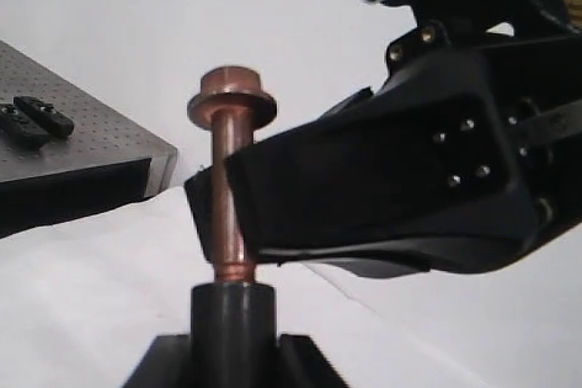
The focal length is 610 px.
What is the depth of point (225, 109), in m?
0.132
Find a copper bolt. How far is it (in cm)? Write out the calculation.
Location: (230, 106)
Edge pixels: (232, 67), (232, 281)
Size in pixels = 281 - 67 = 214 px
True size ~ 4.6 cm
Depth = focal length * true size / size in pixels = 610 * 4.6 / 214 = 13.1 cm
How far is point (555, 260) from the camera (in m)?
0.672
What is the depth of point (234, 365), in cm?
10.9
